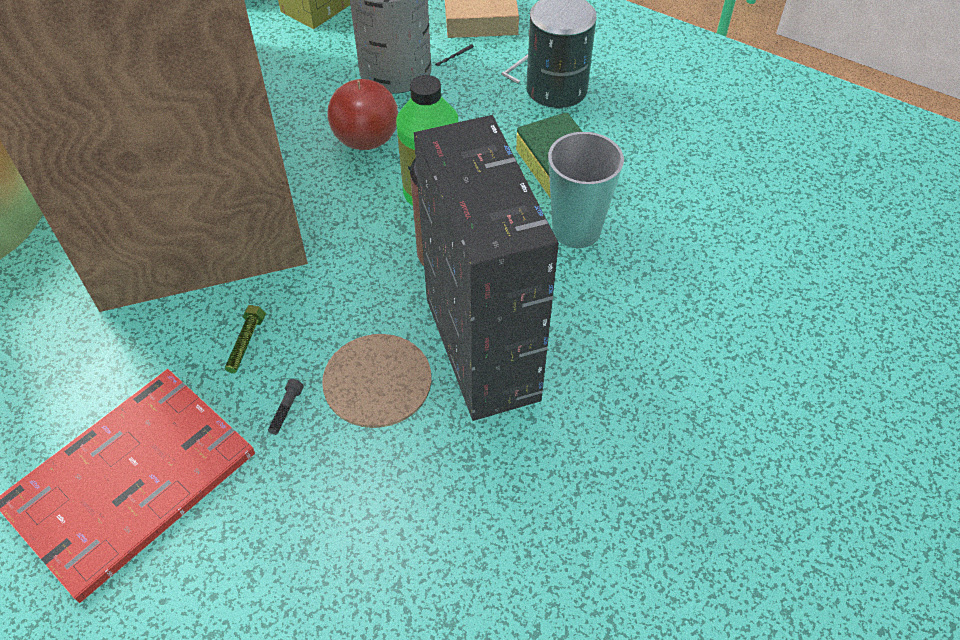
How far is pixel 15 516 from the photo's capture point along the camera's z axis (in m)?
0.73

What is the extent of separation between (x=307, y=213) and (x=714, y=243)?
432 mm

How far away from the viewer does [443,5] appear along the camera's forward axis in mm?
1171

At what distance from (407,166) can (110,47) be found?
32.5 centimetres

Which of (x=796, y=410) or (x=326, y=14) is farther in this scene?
(x=326, y=14)

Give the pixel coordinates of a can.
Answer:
(560,52)

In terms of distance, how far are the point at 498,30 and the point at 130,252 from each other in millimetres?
555

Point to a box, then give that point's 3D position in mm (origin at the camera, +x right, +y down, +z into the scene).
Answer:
[485, 264], at (4, -39, 623)

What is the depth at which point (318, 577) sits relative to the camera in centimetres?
70.9

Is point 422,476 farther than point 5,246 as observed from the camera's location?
No

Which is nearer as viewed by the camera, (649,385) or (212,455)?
(212,455)

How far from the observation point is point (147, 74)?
0.68 m

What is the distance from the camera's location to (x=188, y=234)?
82.4 centimetres

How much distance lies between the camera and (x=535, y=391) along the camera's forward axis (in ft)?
2.59

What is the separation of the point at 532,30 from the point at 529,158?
145 millimetres

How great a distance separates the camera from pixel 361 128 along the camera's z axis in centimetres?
95.4

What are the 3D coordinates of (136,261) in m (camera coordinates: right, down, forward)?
(-0.323, -0.055, 0.830)

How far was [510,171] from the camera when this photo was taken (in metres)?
0.67

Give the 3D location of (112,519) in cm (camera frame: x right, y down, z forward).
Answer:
(-30.2, 16.4, 72.6)
